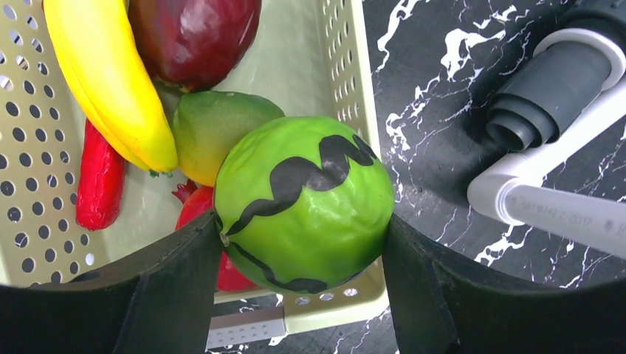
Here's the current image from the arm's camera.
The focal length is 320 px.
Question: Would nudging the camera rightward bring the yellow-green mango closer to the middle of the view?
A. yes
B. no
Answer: B

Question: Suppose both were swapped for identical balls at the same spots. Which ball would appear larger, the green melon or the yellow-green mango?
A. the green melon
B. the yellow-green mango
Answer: A

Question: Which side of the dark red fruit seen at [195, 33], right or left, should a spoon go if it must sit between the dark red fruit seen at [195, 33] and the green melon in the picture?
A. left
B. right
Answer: B

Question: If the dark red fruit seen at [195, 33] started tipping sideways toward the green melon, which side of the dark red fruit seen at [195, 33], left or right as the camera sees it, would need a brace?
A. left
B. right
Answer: B

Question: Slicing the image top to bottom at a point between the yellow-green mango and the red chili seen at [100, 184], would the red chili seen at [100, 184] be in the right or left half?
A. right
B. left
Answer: B

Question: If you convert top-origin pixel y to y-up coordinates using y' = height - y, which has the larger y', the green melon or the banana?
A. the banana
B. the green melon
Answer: A

